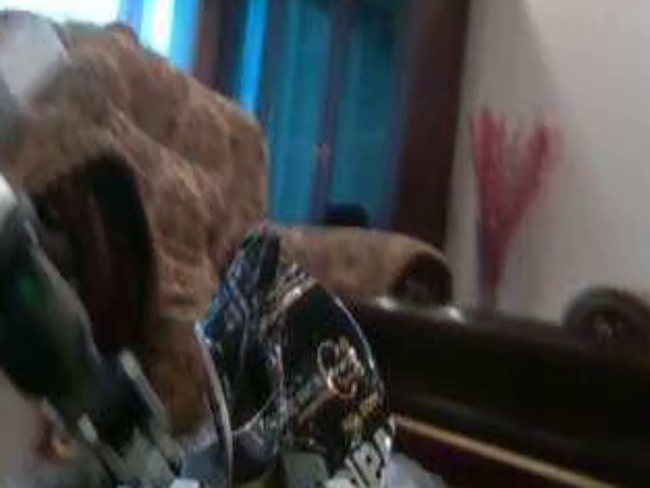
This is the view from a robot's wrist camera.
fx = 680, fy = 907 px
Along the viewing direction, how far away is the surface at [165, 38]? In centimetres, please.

417 cm.

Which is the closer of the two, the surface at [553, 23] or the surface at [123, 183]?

The surface at [123, 183].

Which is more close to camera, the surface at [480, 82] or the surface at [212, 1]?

The surface at [480, 82].

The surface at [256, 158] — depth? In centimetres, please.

219 cm.

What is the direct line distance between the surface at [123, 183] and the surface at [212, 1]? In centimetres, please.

339 cm.

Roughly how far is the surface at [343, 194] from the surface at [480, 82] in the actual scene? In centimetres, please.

75 cm.

